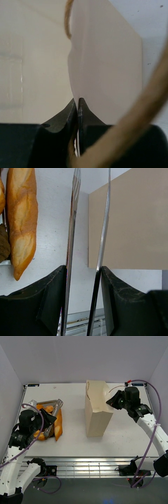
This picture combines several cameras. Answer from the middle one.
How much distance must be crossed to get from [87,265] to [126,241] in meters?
0.17

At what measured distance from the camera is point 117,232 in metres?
0.36

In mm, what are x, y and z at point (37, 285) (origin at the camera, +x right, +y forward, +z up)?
(-31, 92, -22)

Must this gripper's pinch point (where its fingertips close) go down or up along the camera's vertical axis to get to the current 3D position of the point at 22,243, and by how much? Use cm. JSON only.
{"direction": "up", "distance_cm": 3.7}

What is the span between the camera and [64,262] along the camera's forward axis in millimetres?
418

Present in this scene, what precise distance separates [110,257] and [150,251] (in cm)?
11.6

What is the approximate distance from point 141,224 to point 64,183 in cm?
27.4

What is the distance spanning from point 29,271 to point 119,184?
335mm

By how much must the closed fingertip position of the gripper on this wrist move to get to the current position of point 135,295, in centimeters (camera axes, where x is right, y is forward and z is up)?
(2.7, -8.0, -0.4)

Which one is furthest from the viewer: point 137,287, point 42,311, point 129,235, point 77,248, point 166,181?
point 137,287

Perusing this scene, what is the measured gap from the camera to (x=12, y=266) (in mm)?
337

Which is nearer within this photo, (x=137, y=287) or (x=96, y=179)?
(x=96, y=179)

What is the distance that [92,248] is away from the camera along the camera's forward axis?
453 mm

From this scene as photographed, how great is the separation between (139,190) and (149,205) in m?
0.05

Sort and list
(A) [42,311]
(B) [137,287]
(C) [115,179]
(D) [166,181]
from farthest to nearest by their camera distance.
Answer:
1. (B) [137,287]
2. (C) [115,179]
3. (D) [166,181]
4. (A) [42,311]

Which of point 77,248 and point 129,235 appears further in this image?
point 77,248

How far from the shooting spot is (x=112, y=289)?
0.272ft

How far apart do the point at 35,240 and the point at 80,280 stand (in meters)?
0.20

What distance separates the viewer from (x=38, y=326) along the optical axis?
74 mm

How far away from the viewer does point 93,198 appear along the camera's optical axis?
45.5 cm

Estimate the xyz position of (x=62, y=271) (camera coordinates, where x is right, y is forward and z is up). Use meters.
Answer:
(-0.021, 0.133, -0.018)

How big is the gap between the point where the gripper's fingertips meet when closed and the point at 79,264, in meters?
0.30

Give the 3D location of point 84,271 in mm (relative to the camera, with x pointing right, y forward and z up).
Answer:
(1, 458, -64)

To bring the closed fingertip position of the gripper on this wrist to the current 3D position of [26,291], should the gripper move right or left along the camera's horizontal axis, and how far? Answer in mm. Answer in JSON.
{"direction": "left", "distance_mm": 33}

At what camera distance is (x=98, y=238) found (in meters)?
0.44

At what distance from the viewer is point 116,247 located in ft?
1.19

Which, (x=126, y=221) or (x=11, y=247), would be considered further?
(x=126, y=221)
